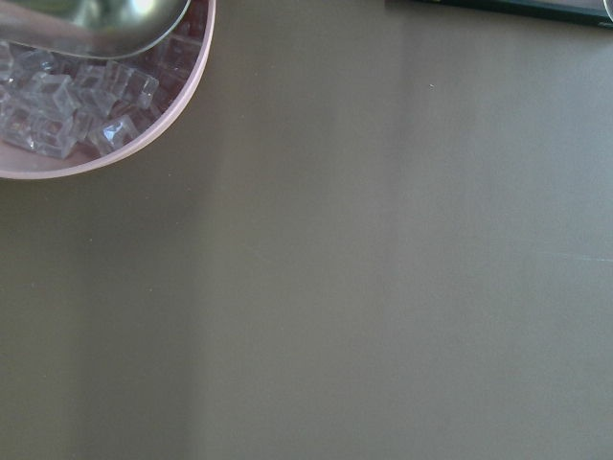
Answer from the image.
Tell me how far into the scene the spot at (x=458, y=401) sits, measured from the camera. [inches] Somewhere near 14.1 in.
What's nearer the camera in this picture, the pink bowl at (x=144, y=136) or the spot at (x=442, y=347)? It looks like the pink bowl at (x=144, y=136) is nearer.
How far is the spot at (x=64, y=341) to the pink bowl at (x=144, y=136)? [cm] Approximately 19.2 cm.
